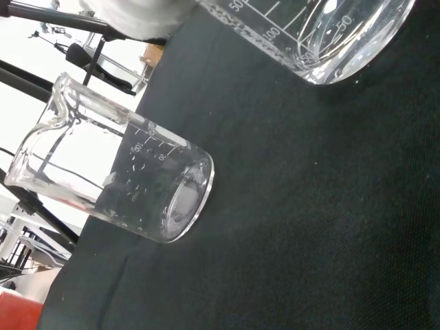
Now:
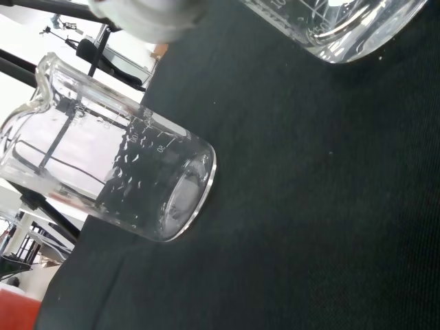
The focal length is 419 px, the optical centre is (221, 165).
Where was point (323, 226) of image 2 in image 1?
[309, 225]
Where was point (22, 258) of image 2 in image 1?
[12, 263]
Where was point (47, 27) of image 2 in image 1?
[36, 32]
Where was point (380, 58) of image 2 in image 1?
[356, 81]
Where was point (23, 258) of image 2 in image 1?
[13, 264]
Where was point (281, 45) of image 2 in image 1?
[271, 63]
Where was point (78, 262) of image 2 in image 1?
[79, 263]
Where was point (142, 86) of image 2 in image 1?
[132, 90]
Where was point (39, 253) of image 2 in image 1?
[30, 258]
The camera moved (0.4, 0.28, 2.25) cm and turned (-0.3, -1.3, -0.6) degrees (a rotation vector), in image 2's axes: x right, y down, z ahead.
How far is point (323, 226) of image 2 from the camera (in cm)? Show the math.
Match in image 1: (309, 225)
Lens distortion: small
With the camera's turn undone = (309, 225) rotated by (0.3, 1.3, 0.6) degrees = (318, 224)
Parallax in x = 318 − 323 = -5 px, too small to triangulate
Estimated depth ≈ 12.7 cm
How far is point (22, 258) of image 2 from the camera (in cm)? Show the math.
Match in image 1: (12, 263)
Lens distortion: small
With the camera's turn undone = (12, 263) rotated by (0.3, 1.3, 0.6) degrees = (23, 258)
Parallax in x = 23 − 22 = 1 px, too small to triangulate
Estimated depth ≈ 349.8 cm
